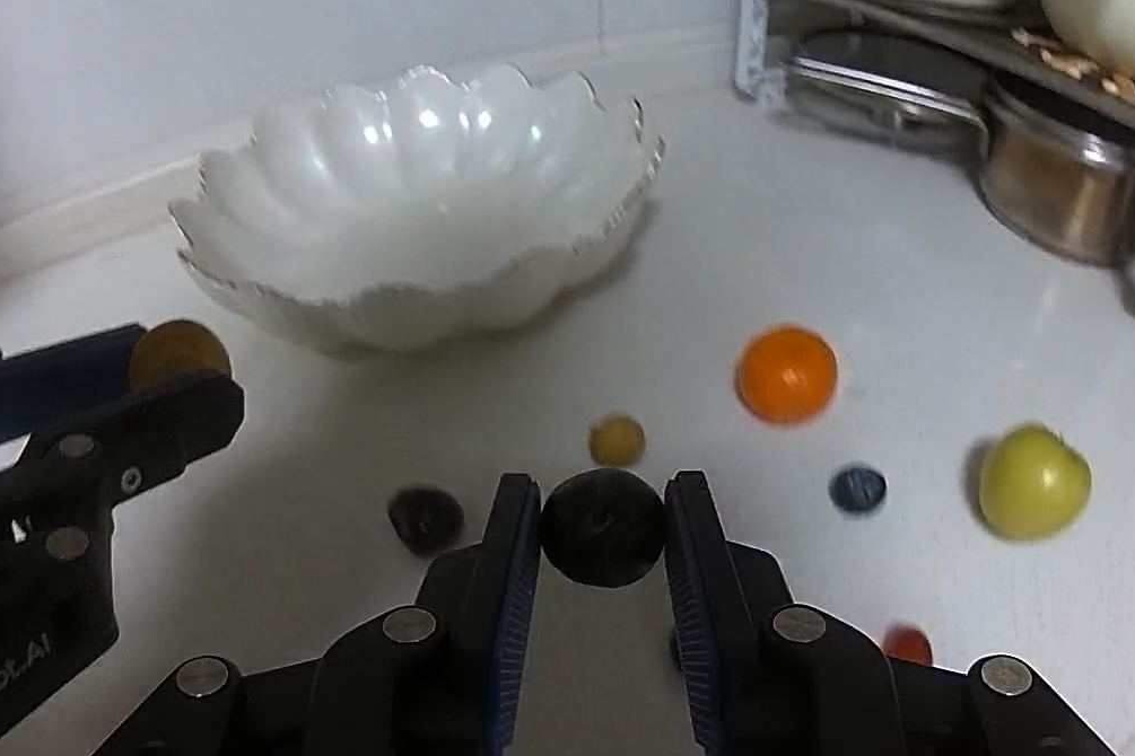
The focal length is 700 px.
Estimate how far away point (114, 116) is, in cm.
41.6
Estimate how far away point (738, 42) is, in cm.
61.6
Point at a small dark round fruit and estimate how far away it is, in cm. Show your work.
Position in the image: (600, 519)
Opposite edges: (603, 467), (603, 587)
Apparent size = 587 - 467 = 120 px
Actual size ≈ 2.1 cm
Depth = focal length * actual size / apparent size = 700 * 2.1 / 120 = 12.2 cm
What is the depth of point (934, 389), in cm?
31.3
